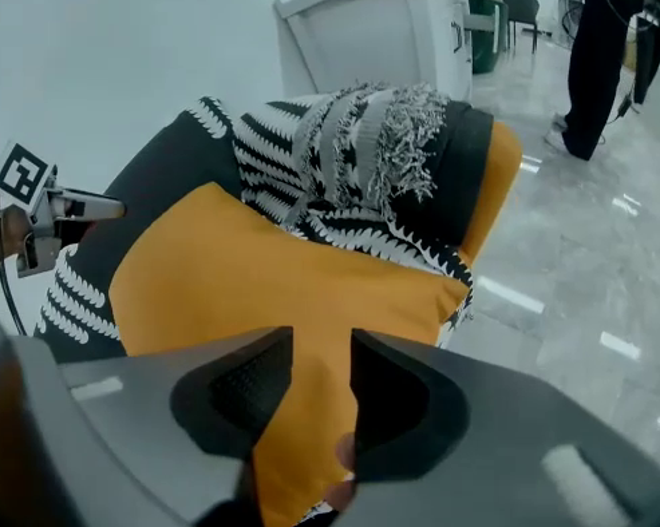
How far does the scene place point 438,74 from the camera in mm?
385

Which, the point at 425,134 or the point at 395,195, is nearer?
the point at 425,134

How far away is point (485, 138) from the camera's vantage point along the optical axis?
16.2cm

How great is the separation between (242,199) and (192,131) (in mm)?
223

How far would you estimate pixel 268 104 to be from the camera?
1.147ft

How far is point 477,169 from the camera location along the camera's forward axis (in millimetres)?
180

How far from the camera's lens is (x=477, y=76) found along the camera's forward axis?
0.930 meters

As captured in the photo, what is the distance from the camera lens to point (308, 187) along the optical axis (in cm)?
36.6

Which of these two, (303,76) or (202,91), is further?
(303,76)

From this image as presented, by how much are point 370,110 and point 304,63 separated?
642mm

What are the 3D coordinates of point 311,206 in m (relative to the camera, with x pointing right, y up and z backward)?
(-0.038, 0.114, -0.392)

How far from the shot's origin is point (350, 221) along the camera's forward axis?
13.55 inches

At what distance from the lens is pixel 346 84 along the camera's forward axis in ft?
1.778

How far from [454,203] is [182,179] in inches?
21.31

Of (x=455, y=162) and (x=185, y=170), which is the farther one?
(x=185, y=170)

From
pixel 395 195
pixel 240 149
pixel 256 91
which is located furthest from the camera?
pixel 256 91

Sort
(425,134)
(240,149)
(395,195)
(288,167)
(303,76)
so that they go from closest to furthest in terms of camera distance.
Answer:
(425,134) → (395,195) → (288,167) → (240,149) → (303,76)

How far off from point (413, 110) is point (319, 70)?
62.8 centimetres

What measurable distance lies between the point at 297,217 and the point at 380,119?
0.248m

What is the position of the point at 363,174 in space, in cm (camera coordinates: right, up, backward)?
(4.6, 11.9, -25.4)

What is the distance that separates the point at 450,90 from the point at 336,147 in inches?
26.47

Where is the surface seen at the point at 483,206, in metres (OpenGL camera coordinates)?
(0.195, 0.066, -0.214)

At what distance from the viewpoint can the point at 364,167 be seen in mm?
245
